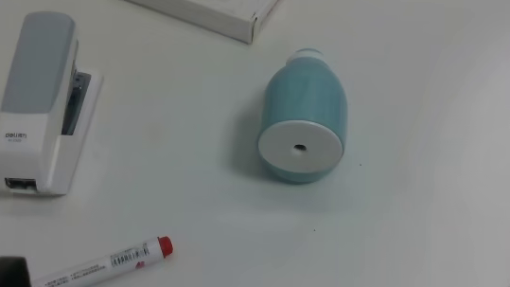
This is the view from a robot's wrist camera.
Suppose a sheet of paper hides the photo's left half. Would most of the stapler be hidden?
yes
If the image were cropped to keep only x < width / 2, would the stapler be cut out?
no
